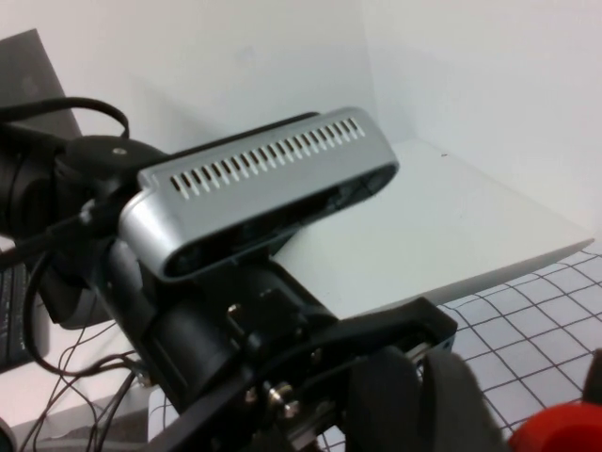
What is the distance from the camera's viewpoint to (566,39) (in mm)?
689

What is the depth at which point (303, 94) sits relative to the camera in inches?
51.23

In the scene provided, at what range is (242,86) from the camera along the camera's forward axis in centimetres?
125.6

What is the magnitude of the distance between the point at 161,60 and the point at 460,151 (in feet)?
2.080

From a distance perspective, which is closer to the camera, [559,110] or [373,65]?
[559,110]

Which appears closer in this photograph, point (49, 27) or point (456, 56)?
point (456, 56)

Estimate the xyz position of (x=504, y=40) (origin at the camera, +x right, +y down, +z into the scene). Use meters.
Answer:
(0.300, -0.275, 0.815)

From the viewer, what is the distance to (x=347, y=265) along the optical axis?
83.8 cm

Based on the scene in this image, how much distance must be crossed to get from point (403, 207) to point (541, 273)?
297 mm

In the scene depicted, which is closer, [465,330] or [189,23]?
[465,330]

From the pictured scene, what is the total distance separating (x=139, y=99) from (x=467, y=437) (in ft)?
4.033

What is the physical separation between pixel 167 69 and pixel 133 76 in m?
0.073

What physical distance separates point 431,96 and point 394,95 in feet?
0.597

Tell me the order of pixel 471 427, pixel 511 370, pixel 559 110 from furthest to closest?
pixel 559 110
pixel 511 370
pixel 471 427

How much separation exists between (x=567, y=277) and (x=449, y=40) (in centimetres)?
47.5

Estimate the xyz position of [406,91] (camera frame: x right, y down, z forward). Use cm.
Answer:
(23.8, -29.8, 120.0)

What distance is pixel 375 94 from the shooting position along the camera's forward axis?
1.345 metres

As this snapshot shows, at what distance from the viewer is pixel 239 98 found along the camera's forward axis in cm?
126.8

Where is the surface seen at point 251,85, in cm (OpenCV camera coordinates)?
(-9.3, -32.8, 126.1)

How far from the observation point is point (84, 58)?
115.7 cm

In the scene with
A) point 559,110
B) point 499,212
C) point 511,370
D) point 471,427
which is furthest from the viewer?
point 499,212

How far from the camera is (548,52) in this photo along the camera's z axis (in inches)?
28.74

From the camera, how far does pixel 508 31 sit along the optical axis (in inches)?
31.43
